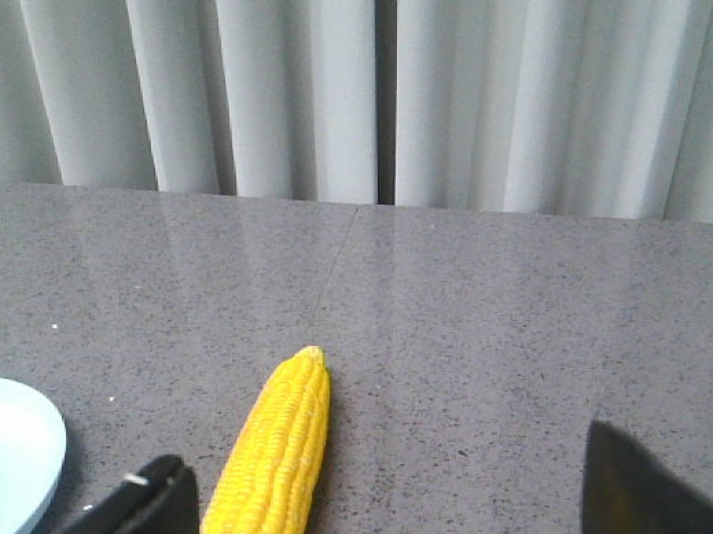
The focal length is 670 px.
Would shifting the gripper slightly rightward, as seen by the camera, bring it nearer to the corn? no
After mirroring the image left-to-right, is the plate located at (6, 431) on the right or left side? right
